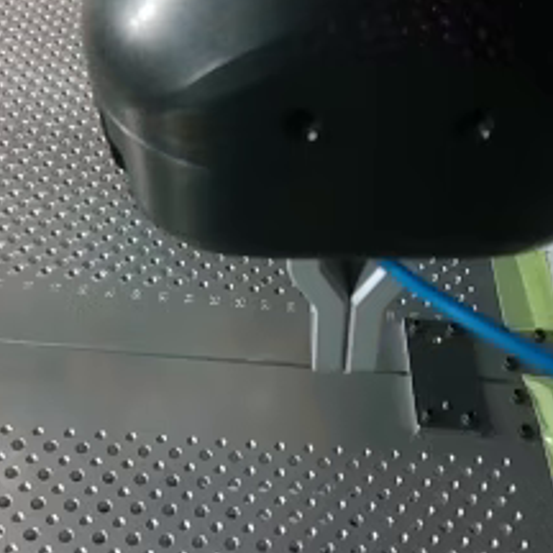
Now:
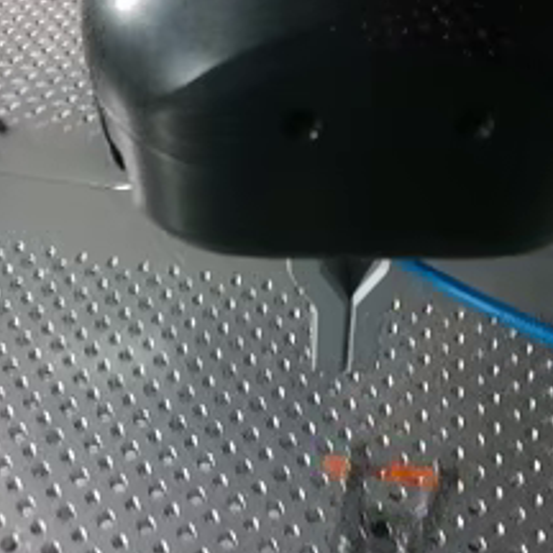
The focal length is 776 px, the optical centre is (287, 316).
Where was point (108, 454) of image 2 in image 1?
out of view
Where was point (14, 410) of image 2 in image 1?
out of view
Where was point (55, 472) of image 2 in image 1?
out of view
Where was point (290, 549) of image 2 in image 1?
out of view
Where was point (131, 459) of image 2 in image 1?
out of view
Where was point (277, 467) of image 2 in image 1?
out of view
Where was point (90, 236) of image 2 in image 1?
out of view
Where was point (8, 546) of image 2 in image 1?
out of view
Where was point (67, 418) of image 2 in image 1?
out of view
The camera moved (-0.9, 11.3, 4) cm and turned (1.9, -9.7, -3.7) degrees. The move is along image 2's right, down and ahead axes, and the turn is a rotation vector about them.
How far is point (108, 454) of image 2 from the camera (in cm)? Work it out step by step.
In image 1: out of view, so can't triangulate
Estimated depth: about 40.2 cm
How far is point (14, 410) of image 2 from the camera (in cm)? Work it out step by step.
In image 1: out of view, so can't triangulate
Estimated depth: about 41.7 cm
